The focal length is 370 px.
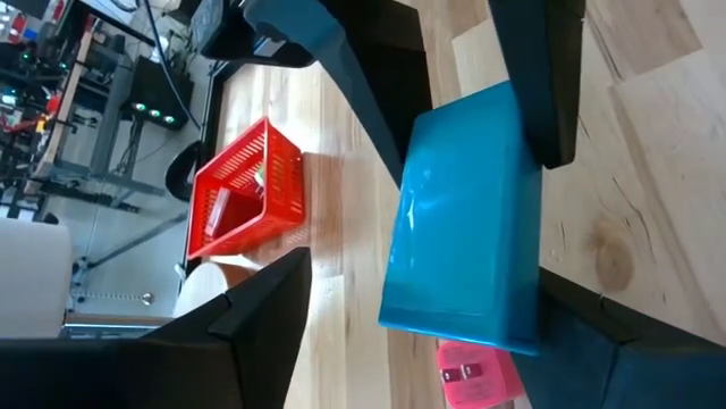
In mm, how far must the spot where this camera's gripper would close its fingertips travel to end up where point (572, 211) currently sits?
150

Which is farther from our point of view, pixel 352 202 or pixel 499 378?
pixel 352 202

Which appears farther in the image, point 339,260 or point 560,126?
point 339,260

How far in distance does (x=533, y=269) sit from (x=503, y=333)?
0.02 metres

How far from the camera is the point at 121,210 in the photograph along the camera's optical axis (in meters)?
3.21

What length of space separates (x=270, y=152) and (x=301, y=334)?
0.29 m

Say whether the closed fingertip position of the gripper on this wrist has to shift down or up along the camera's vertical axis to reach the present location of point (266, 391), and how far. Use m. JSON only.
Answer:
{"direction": "down", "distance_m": 0.018}

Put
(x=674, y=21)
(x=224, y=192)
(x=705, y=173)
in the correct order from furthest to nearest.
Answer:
(x=224, y=192), (x=674, y=21), (x=705, y=173)

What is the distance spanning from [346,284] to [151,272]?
3.07m

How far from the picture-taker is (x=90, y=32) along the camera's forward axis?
2.89 metres

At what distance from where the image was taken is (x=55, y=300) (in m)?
0.26

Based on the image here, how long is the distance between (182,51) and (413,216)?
13.314 ft

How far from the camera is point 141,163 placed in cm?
307.4

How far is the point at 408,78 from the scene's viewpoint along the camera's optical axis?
0.388 feet

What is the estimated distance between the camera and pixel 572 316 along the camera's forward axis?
68 mm

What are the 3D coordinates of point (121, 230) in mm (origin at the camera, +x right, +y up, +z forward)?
(-2129, -198, 3194)

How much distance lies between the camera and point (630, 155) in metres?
0.20

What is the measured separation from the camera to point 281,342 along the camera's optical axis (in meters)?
0.08

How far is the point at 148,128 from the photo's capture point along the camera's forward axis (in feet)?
10.30

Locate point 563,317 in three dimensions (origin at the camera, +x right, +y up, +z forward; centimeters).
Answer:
(3.9, -2.1, 7.1)

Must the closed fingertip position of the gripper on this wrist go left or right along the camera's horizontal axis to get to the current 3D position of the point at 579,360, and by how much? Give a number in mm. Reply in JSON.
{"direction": "right", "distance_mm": 29}

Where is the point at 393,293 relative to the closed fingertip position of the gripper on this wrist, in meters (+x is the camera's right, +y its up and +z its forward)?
(-0.003, -0.001, -0.023)

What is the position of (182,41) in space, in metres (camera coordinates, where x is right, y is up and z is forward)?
(-1.768, 1.603, 3.523)

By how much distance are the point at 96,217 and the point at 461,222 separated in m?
3.87

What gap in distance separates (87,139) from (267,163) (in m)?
3.24

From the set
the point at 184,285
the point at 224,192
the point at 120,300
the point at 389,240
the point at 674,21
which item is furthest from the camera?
the point at 120,300

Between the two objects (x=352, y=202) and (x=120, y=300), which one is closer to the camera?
(x=352, y=202)
